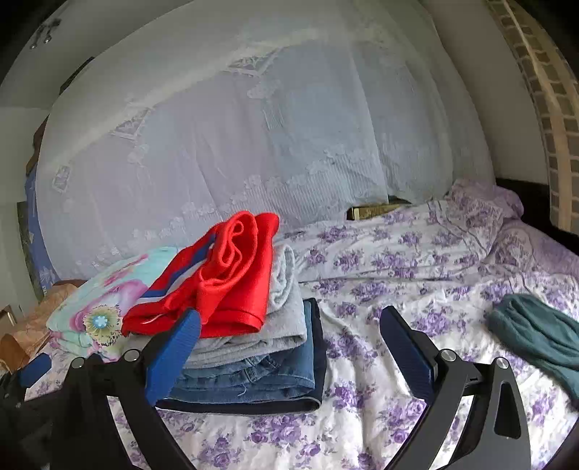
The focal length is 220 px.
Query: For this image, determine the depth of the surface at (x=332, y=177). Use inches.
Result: 19.7 inches
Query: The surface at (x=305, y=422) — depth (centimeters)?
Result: 18.6 centimeters
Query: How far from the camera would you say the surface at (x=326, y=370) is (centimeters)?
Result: 26.0 centimeters
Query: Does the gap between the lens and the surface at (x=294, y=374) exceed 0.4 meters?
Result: no
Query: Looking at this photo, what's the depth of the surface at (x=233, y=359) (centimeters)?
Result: 20.3 centimeters
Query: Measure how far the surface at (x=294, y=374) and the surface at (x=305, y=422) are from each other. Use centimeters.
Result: 6.1 centimeters
